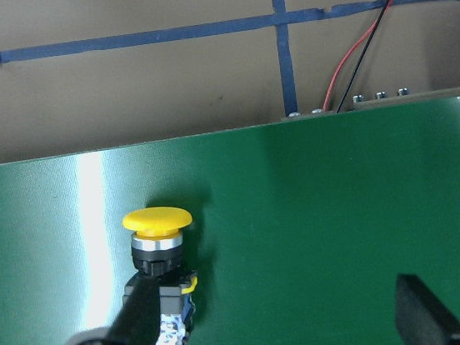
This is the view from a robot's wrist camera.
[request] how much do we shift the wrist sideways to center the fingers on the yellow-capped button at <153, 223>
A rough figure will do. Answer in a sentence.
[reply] Measured left/right from the fingertips, the yellow-capped button at <153, 223> sits 0.07 meters left.
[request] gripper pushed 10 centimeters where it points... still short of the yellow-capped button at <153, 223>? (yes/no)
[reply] no
